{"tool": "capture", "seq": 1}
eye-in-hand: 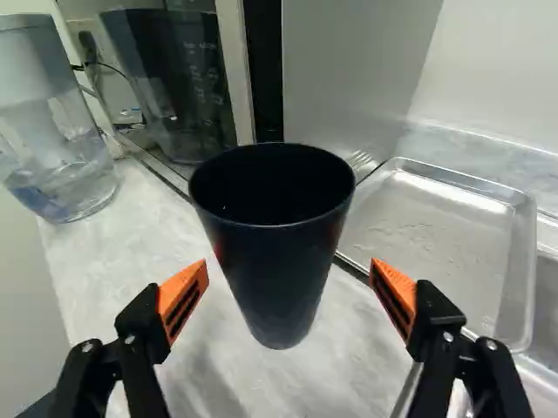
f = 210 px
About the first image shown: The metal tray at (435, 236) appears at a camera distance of 29.9 cm.
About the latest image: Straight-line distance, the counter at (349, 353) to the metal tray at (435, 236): 21.7 cm.
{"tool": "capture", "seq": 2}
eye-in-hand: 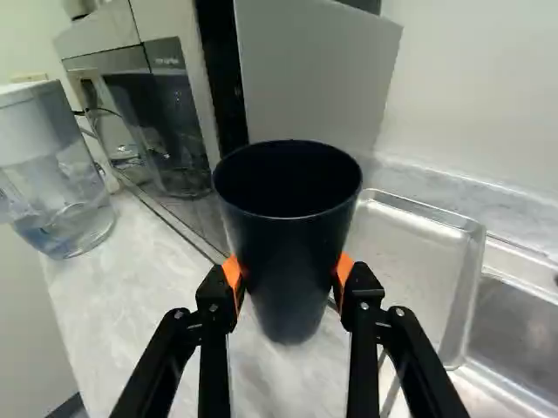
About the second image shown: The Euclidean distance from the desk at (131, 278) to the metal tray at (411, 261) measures 45.9 cm.
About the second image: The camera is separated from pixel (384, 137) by 47.7 cm.
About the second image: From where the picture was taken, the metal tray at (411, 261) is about 34.6 cm away.
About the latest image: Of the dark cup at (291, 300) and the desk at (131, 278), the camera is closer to the dark cup.
